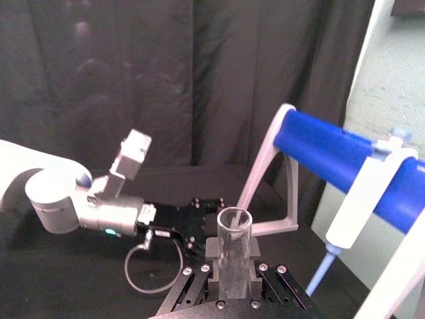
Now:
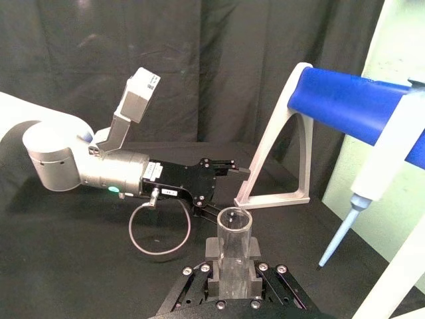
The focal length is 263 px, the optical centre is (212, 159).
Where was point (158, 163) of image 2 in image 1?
[152, 205]
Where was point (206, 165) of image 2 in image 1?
[197, 204]
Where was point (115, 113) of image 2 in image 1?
[111, 171]
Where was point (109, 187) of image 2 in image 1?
[106, 230]
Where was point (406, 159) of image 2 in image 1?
[374, 211]
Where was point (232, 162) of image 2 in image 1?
[221, 200]
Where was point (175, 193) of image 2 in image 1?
[168, 234]
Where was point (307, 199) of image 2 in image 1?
[296, 226]
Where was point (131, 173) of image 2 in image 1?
[127, 218]
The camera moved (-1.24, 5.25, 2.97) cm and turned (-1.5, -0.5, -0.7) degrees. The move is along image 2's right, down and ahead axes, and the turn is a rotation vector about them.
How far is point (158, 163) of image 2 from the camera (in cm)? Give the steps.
In image 1: (152, 205)
Lens distortion: small
Without the rotation = (152, 205) rotated by (1.5, 0.5, 0.7) degrees = (154, 197)
Parallax in y = 197 - 163 = 34 px
Pixels from centre = 197 - 159 = 38 px
Depth = (focal length * move down - pixels from centre * move ahead) / parallax = (263 * 5.25 - 38 * 2.97) / 34 = (1380.75 - 112.86) / 34 = 1267.89 / 34 = 37.3 cm
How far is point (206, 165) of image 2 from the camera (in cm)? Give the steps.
In image 1: (197, 204)
Lens distortion: small
Without the rotation = (197, 204) rotated by (1.5, 0.5, 0.7) degrees = (199, 197)
Parallax in y = 197 - 165 = 32 px
Pixels from centre = 197 - 159 = 38 px
Depth = (focal length * move down - pixels from centre * move ahead) / parallax = (263 * 5.25 - 38 * 2.97) / 32 = (1380.75 - 112.86) / 32 = 1267.89 / 32 = 39.6 cm
